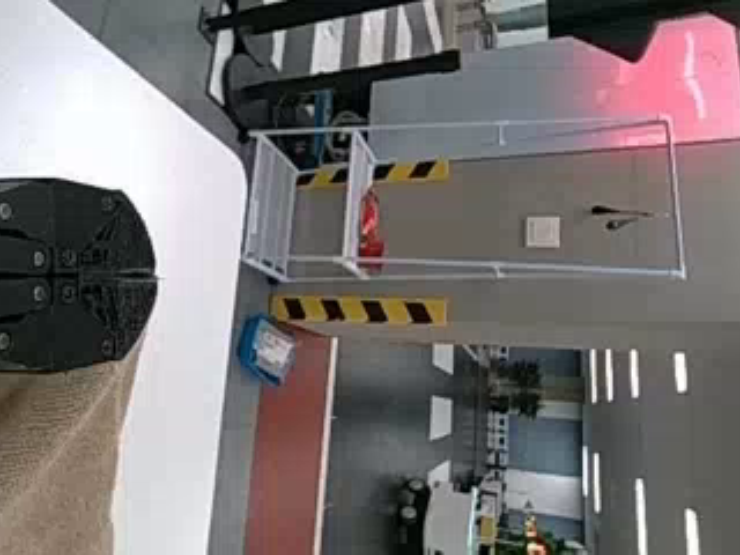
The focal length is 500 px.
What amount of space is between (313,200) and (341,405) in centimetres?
148.7

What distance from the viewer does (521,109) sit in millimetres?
2208

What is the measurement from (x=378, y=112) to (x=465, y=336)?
114.8 cm

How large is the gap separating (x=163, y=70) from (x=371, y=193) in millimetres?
891

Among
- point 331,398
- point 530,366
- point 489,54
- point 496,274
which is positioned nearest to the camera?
point 496,274

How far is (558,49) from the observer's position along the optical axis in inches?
87.38

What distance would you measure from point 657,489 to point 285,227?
6304 millimetres

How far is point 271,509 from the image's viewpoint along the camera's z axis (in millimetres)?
2291

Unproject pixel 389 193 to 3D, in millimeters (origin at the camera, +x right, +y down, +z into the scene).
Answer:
(81, -374, 2241)

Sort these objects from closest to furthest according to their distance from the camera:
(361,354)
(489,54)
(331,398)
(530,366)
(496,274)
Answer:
(496,274)
(489,54)
(331,398)
(361,354)
(530,366)

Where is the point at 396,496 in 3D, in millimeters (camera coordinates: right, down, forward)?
(237, 2043, 4713)

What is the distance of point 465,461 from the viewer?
9623mm

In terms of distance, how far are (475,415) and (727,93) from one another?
978.3cm

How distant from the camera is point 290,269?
89.17 inches

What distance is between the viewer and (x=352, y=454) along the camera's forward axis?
11.363 ft

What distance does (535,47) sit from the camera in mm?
2253

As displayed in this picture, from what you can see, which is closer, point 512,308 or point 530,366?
point 512,308

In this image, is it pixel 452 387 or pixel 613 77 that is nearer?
pixel 613 77

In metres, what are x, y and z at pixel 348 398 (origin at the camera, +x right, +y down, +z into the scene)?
(-0.155, 0.814, 3.363)

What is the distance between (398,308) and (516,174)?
72.8 cm

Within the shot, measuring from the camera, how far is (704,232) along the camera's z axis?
6.068ft

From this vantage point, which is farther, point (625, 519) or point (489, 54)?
point (625, 519)

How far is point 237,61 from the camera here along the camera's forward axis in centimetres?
195.5
